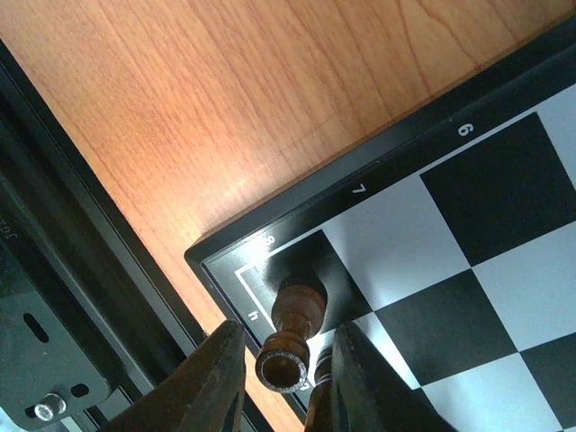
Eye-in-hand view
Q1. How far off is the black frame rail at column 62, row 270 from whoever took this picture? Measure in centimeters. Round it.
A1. 16 centimeters.

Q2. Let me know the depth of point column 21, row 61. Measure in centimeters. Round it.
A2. 13 centimeters.

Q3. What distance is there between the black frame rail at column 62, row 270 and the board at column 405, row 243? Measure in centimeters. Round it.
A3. 15 centimeters.

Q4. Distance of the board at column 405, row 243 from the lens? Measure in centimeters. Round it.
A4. 10 centimeters.

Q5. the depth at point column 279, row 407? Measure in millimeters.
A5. 150 millimeters.

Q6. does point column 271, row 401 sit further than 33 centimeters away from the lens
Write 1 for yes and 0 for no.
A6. 0

